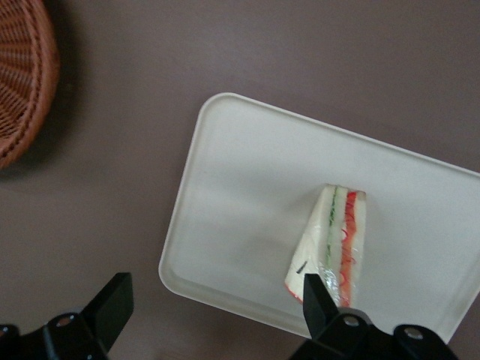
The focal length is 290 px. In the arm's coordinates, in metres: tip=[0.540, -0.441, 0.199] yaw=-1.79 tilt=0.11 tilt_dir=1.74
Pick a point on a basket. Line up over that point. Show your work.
Basket: pixel (22, 82)
Where the gripper would land: (247, 194)
Error right in the picture ≈ -0.258 m
Error up in the picture ≈ 0.133 m
Picture right, in the arm's axes = (cos(yaw), sin(yaw)) = (cos(-1.79), sin(-1.79)) = (-0.217, -0.976)
Picture up, in the arm's axes = (-sin(yaw), cos(yaw)) = (0.976, -0.217)
Move = error right × picture right + error up × picture up = -0.258 × (-0.217, -0.976) + 0.133 × (0.976, -0.217) = (0.186, 0.223) m
Goal = tip + move = (0.540, -0.441) + (0.186, 0.223) = (0.726, -0.218) m
Length of the move = √(0.186² + 0.223²) = 0.290 m
Lined up before moving (within 0.02 m)? 0.290 ≥ 0.02, so no
